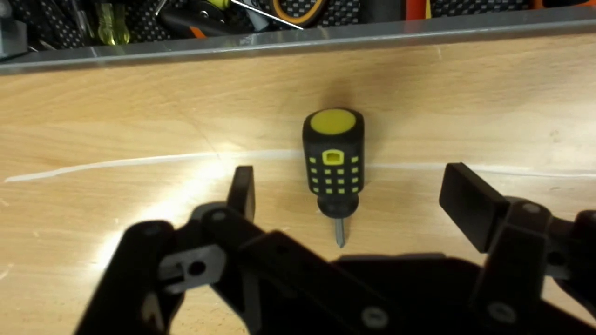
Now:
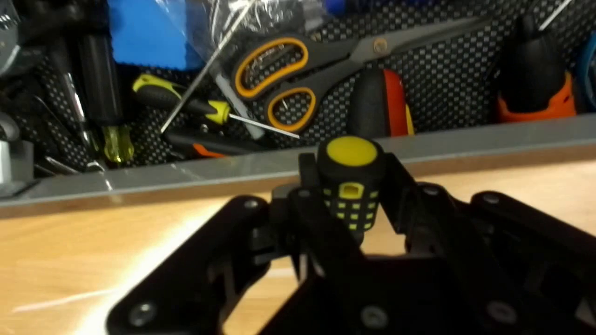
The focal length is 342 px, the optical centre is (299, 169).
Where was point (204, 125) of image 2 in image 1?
[204, 12]
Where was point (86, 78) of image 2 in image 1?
out of view
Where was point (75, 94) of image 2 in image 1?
out of view
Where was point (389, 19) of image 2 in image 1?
out of view
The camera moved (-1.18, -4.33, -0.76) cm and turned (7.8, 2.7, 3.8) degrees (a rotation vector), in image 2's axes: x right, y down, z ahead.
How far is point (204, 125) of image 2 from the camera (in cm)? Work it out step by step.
In image 1: (204, 12)
Lens distortion: small
Corrected for the turn = (204, 12) rotated by (-7.8, -2.7, -3.8) degrees = (183, 70)
Disparity in y = 70 − 125 = -55 px
Pixels from centre = 70 − 169 = -99 px
Depth = (focal length × move down − pixels from centre × move ahead) ÷ disparity = (342 × (-4.33) − (-99) × (-0.76)) ÷ (-55) = (-1480.86 − 75.24) ÷ (-55) = -1556.1 ÷ (-55) = 28.3 cm
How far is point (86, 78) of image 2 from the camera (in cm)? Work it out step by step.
In image 1: out of view, so can't triangulate
Estimated depth ≈ 26.8 cm
